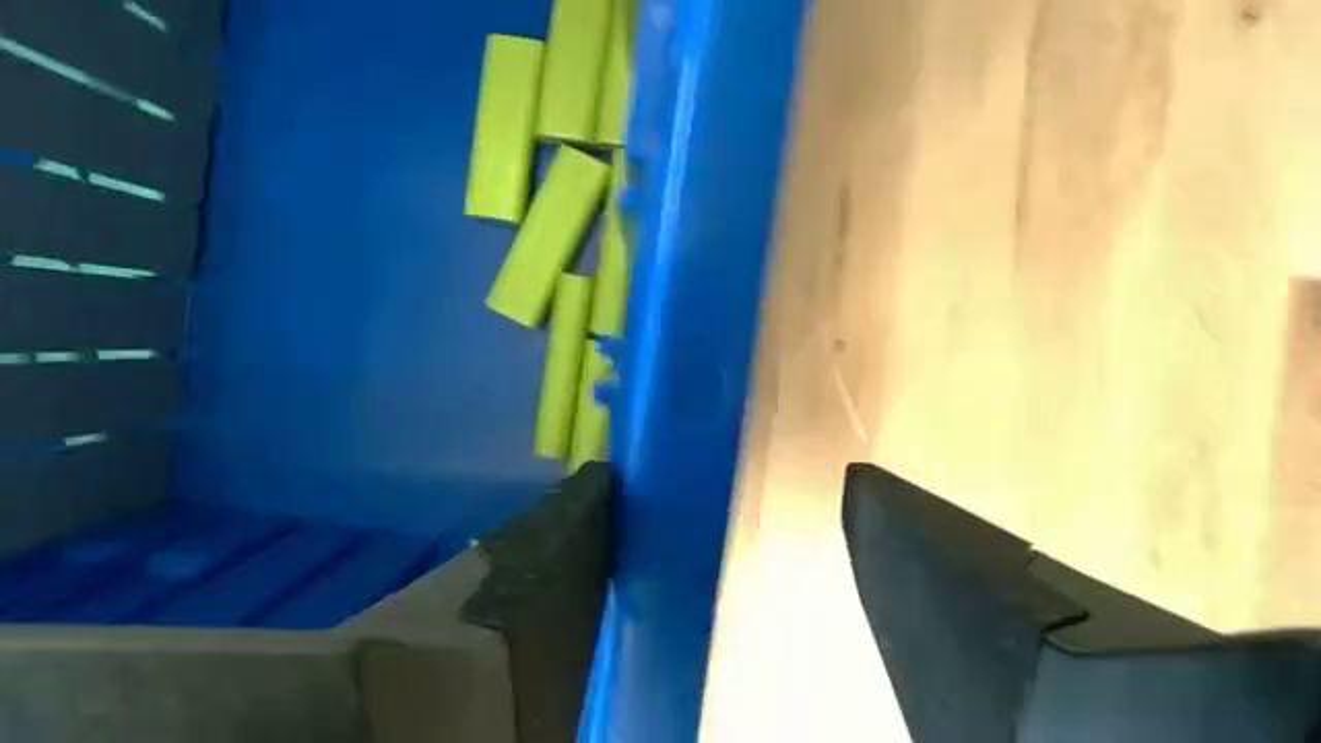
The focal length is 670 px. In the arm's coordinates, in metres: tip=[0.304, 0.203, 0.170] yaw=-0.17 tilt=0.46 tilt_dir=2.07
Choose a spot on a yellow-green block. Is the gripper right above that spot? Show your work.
Yellow-green block: pixel (510, 62)
Where the gripper would land: (815, 426)
Offset right in the picture ~ -0.093 m
Offset up in the picture ~ 0.128 m
Picture right, in the arm's axes = (cos(yaw), sin(yaw)) = (cos(-0.17), sin(-0.17)) = (0.986, -0.169)
Picture up, in the arm's axes = (-sin(yaw), cos(yaw)) = (0.169, 0.986)
Move = offset right * picture right + offset up * picture up = -0.093 * (0.986, -0.169) + 0.128 * (0.169, 0.986) = (-0.070, 0.142) m
Goal = tip + move = (0.304, 0.203) + (-0.070, 0.142) = (0.234, 0.345) m
Length of the move = sqrt((-0.070)**2 + 0.142**2) = 0.158 m
Lined up (within 0.02 m)? 0.158 >= 0.02, so no
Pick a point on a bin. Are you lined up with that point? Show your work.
Bin: pixel (269, 380)
Where the gripper would land: (815, 426)
Offset right in the picture ~ -0.188 m
Offset up in the picture ~ 0.020 m
Picture right, in the arm's axes = (cos(yaw), sin(yaw)) = (cos(-0.17), sin(-0.17)) = (0.986, -0.169)
Picture up, in the arm's axes = (-sin(yaw), cos(yaw)) = (0.169, 0.986)
Move = offset right * picture right + offset up * picture up = -0.188 * (0.986, -0.169) + 0.020 * (0.169, 0.986) = (-0.182, 0.051) m
Goal = tip + move = (0.304, 0.203) + (-0.182, 0.051) = (0.122, 0.254) m
Length of the move = sqrt((-0.182)**2 + 0.051**2) = 0.189 m
Lined up (within 0.02 m)? 0.189 >= 0.02, so no
